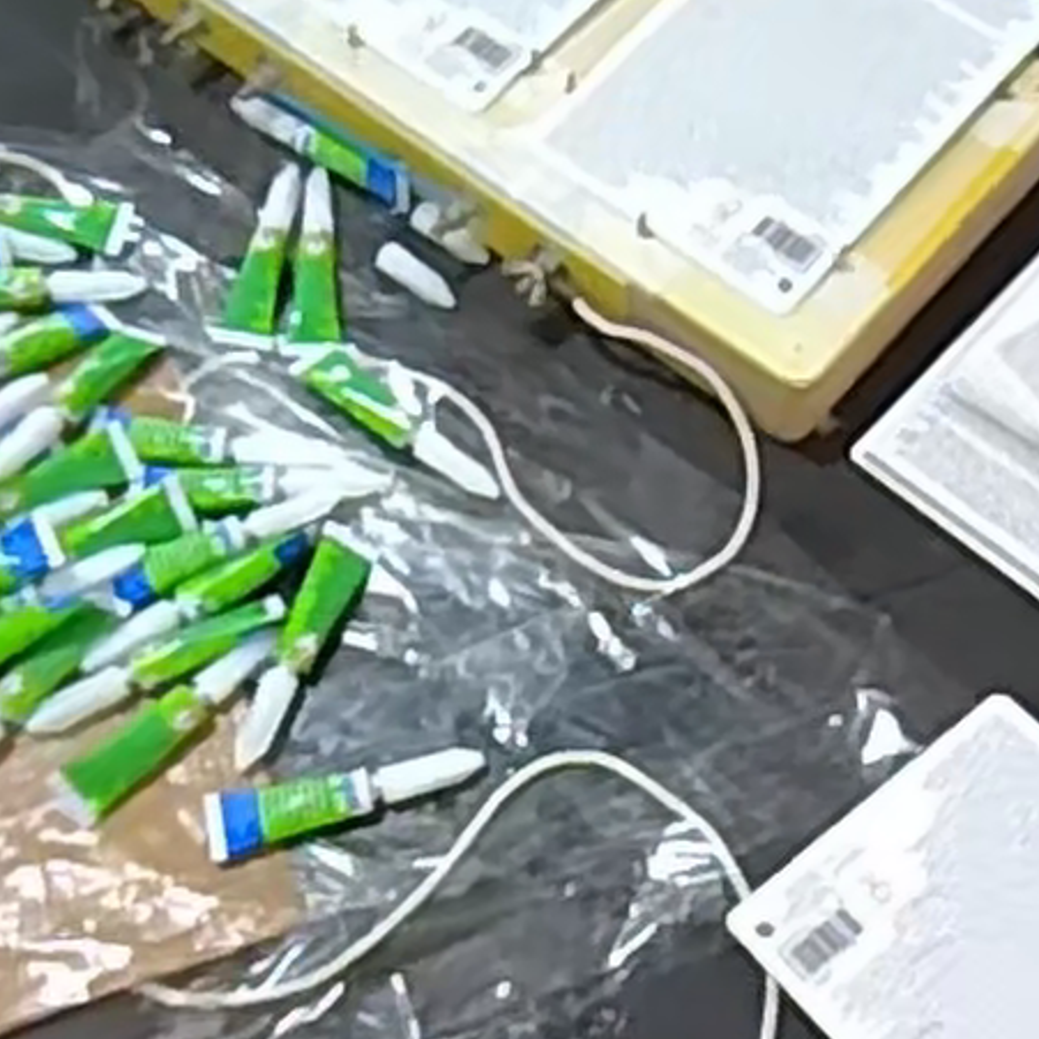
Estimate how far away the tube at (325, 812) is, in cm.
52.0
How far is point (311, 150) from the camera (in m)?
0.64
